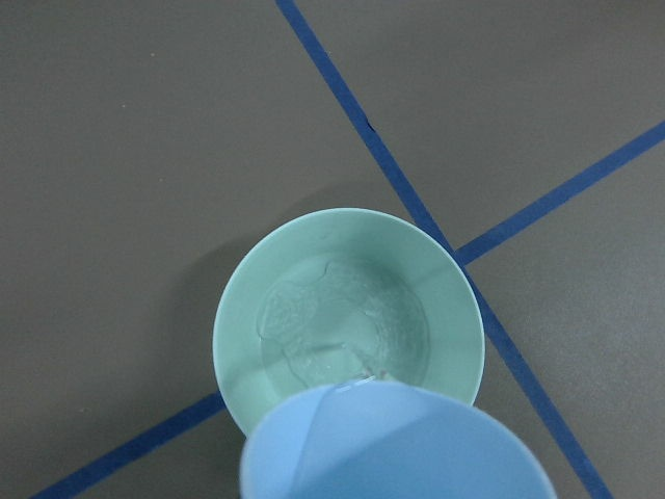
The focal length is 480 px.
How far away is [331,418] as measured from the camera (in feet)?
0.602

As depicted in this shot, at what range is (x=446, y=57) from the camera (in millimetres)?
299

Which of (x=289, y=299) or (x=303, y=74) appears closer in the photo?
(x=289, y=299)

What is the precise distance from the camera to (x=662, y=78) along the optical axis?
306 millimetres

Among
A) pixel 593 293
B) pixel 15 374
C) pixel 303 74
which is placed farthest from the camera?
pixel 303 74

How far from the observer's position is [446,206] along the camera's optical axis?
10.86 inches

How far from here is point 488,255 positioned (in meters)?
0.271

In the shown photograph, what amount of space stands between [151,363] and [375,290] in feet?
0.399

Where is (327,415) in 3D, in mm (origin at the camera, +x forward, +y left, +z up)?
(183, 2, -64)

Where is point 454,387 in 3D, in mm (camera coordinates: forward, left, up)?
(227, -58, -66)

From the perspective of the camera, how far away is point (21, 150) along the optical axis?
0.267 metres

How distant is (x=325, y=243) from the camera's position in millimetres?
240

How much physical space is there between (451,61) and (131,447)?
0.282m

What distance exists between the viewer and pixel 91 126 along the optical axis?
10.76 inches

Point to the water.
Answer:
(343,333)

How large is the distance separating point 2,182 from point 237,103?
13.6 centimetres

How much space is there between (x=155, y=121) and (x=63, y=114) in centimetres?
5.2

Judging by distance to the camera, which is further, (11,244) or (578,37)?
(578,37)
